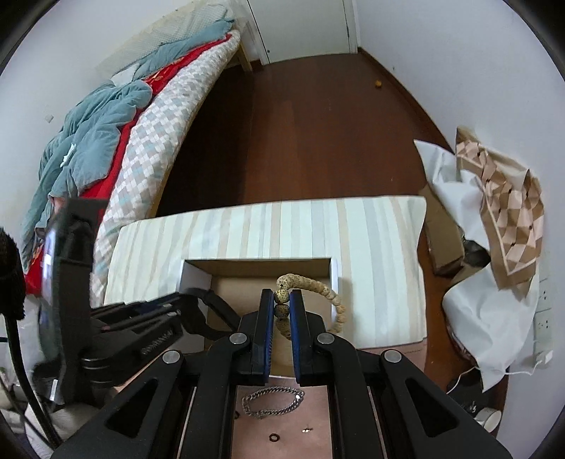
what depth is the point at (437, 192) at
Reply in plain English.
0.517 m, roughly.
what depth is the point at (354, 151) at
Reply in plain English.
0.886 m, roughly.
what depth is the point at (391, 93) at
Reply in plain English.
1.025 m, roughly.
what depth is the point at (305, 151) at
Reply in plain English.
0.940 m, roughly.
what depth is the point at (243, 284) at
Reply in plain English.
0.284 m, roughly.
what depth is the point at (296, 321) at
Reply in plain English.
0.091 m, roughly.
